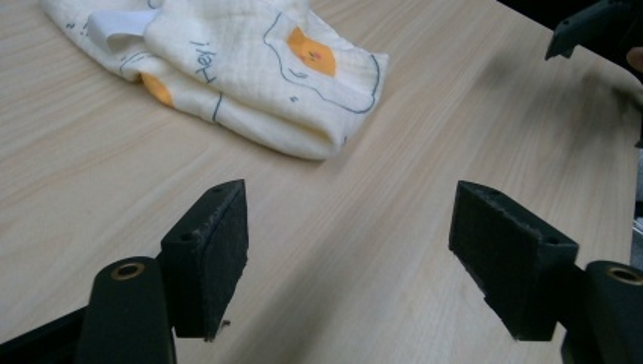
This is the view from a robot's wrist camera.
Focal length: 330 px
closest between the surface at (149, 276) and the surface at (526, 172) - the surface at (149, 276)
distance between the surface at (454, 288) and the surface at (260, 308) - 10 cm
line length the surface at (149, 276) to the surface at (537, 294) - 8 cm
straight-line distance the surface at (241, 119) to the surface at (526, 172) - 19 cm
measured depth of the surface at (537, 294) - 7 cm
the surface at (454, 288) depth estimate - 17 cm
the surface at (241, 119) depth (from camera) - 18 cm
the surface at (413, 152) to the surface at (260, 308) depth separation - 7 cm
